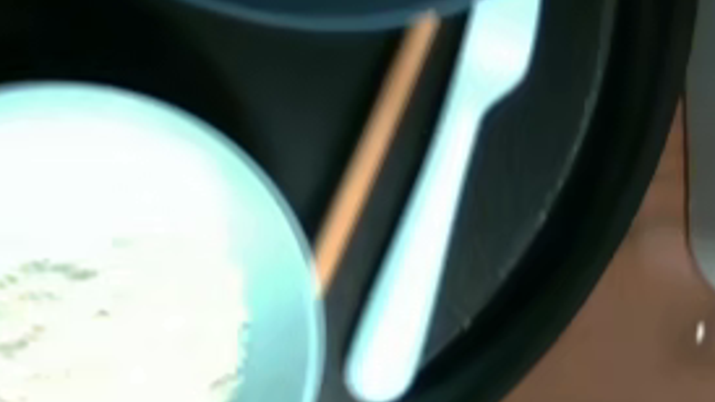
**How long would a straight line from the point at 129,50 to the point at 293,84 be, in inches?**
roughly 1.9 inches

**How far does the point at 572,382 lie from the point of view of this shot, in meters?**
I'd say 0.290 meters.

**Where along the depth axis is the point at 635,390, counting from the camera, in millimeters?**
That's 299 millimeters.

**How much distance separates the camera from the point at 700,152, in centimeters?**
29.0 centimeters from the camera.

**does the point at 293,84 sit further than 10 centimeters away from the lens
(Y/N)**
Y

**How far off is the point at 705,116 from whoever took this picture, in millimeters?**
That's 286 millimeters.

